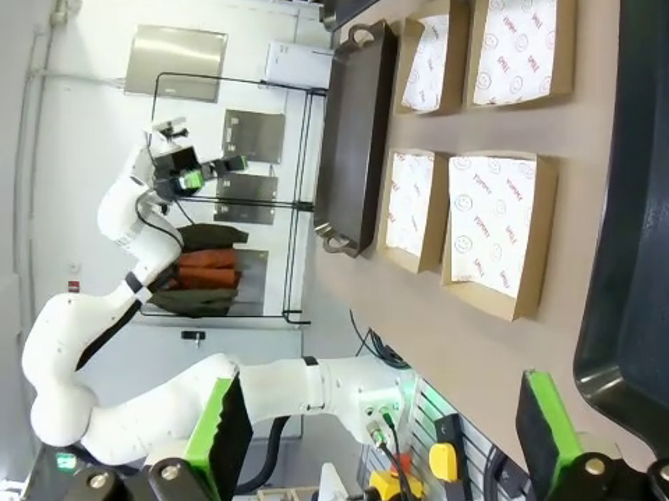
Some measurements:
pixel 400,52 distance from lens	0.74 m
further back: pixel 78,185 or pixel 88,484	pixel 78,185
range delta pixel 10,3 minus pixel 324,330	-1.35 m
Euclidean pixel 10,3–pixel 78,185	1.62 m
